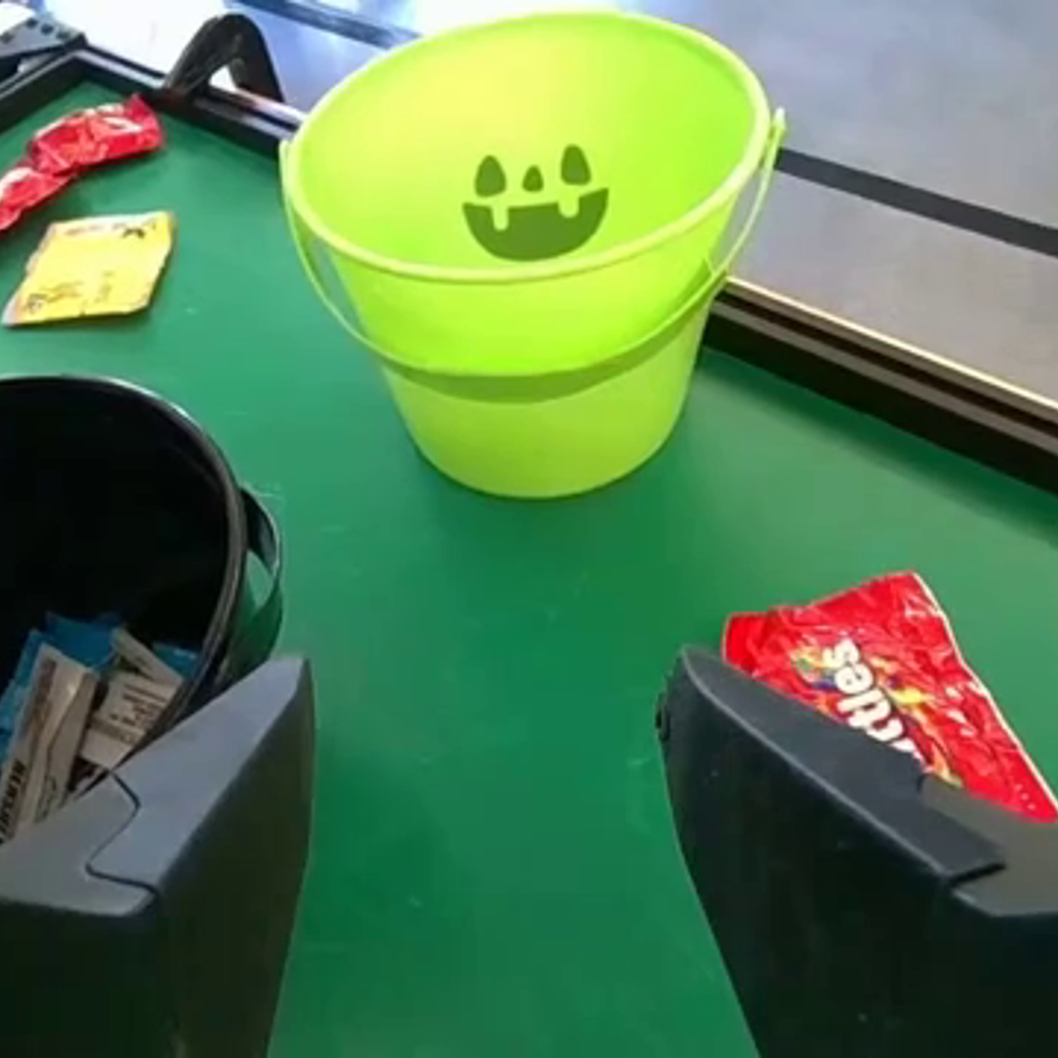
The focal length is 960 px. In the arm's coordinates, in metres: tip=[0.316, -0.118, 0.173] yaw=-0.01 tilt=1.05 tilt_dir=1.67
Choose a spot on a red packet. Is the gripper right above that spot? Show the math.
Red packet: at (856, 650)
Where the gripper would land: (579, 1030)
Error right in the image ≈ 0.094 m
Error up in the image ≈ 0.100 m
Image right, in the arm's axes = (cos(yaw), sin(yaw)) = (cos(-0.01), sin(-0.01)) = (1.000, -0.010)
Image up, in the arm's axes = (-sin(yaw), cos(yaw)) = (0.010, 1.000)
Move = error right × image right + error up × image up = 0.094 × (1.000, -0.010) + 0.100 × (0.010, 1.000) = (0.095, 0.099) m
Target = tip + move = (0.316, -0.118) + (0.095, 0.099) = (0.411, -0.019) m
Length of the move = √(0.095² + 0.099²) = 0.137 m
Lined up (within 0.02 m)? 0.137 ≥ 0.02, so no
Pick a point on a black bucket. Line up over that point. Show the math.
Black bucket: at (107, 518)
Where the gripper would land: (579, 1030)
Error right in the image ≈ -0.126 m
Error up in the image ≈ 0.132 m
Image right, in the arm's axes = (cos(yaw), sin(yaw)) = (cos(-0.01), sin(-0.01)) = (1.000, -0.010)
Image up, in the arm's axes = (-sin(yaw), cos(yaw)) = (0.010, 1.000)
Move = error right × image right + error up × image up = -0.126 × (1.000, -0.010) + 0.132 × (0.010, 1.000) = (-0.125, 0.133) m
Target = tip + move = (0.316, -0.118) + (-0.125, 0.133) = (0.191, 0.015) m
Length of the move = √((-0.125)² + 0.133²) = 0.183 m
Lined up before moving (within 0.02 m)? 0.183 ≥ 0.02, so no
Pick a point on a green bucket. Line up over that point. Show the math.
Green bucket: at (524, 163)
Where the gripper would land: (579, 1030)
Error right in the image ≈ 0.013 m (measured parallel to the ground, though from here the point appears left of the landing spot)
Error up in the image ≈ 0.291 m
Image right, in the arm's axes = (cos(yaw), sin(yaw)) = (cos(-0.01), sin(-0.01)) = (1.000, -0.010)
Image up, in the arm's axes = (-sin(yaw), cos(yaw)) = (0.010, 1.000)
Move = error right × image right + error up × image up = 0.013 × (1.000, -0.010) + 0.291 × (0.010, 1.000) = (0.016, 0.291) m
Target = tip + move = (0.316, -0.118) + (0.016, 0.291) = (0.332, 0.173) m
Length of the move = √(0.016² + 0.291²) = 0.291 m
Lined up before moving (within 0.02 m)? 0.291 ≥ 0.02, so no
